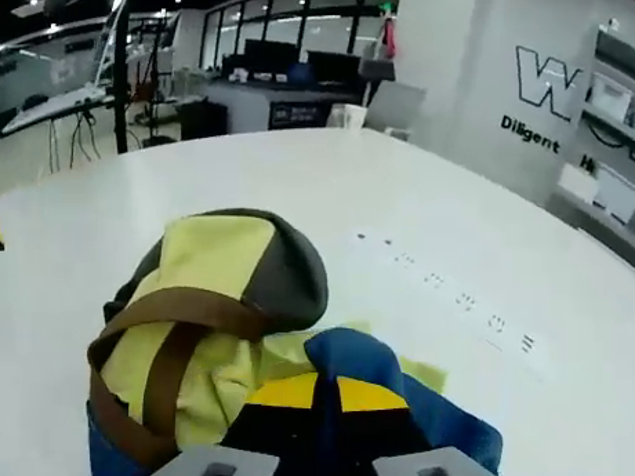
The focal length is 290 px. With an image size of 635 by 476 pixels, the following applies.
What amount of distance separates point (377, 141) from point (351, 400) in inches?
32.36

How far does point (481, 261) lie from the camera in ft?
1.135

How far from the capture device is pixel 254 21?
4268 mm

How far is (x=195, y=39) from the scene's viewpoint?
5071 millimetres

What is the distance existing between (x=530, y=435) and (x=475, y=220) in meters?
0.382

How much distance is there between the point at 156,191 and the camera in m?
0.380

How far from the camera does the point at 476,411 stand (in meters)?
0.166

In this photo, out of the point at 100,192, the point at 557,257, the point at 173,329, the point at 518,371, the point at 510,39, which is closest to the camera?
the point at 173,329

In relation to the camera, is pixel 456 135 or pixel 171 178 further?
pixel 456 135

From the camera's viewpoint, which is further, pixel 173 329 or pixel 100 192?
pixel 100 192

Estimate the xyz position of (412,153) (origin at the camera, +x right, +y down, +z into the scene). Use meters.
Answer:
(0.267, -0.239, 0.776)

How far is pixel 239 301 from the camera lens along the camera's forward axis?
14.8cm

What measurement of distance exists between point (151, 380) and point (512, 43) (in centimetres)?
271.6

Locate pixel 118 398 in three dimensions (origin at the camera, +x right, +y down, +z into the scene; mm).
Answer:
(-97, 76, 101)

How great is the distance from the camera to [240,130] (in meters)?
2.249

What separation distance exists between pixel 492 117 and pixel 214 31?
6.009 meters

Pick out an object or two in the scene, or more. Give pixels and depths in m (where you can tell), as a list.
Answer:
- garment (216, 311): 0.141 m
- table (581, 450)

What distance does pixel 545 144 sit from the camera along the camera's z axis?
167.1 centimetres
